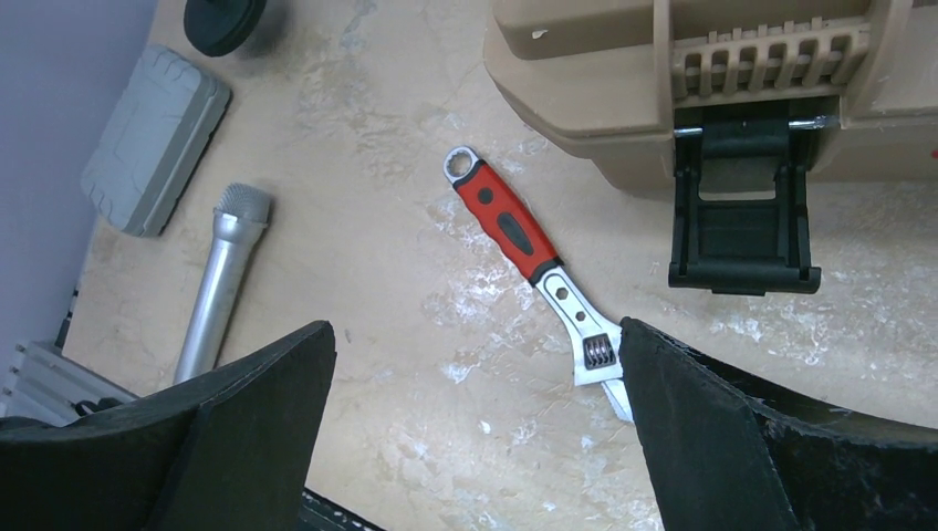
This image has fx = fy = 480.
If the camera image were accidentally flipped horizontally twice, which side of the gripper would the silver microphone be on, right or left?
Left
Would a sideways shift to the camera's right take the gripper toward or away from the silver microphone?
Away from
